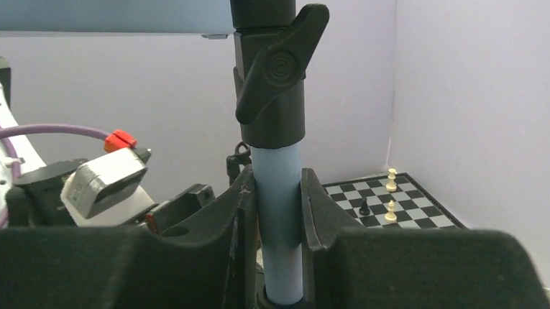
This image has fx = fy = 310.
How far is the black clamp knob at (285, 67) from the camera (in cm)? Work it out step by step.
Physical span ≈ 1.4 cm
Edges: (265, 47), (298, 80)
Span in the image = √((298 - 265)² + (80 - 47)²) = 47 px
Depth = focal length × physical span / span in the image = 310 × 1.4 / 47 = 9.2 cm
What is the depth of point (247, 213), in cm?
10.2
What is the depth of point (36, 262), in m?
0.03
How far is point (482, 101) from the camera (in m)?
0.58
